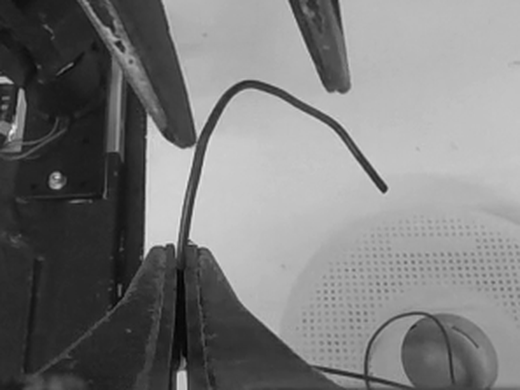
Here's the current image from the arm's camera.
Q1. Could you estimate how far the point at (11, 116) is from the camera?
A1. About 57.5 cm from the camera.

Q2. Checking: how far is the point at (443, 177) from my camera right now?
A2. Roughly 54.1 cm.

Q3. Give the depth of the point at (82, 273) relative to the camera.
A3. That's 50.5 cm.

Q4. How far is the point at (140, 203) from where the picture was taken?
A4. 53.9 cm or so.

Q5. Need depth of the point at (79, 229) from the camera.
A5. Maybe 52.1 cm.

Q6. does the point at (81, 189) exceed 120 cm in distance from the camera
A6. No

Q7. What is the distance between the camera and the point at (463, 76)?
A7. That's 58.4 cm.

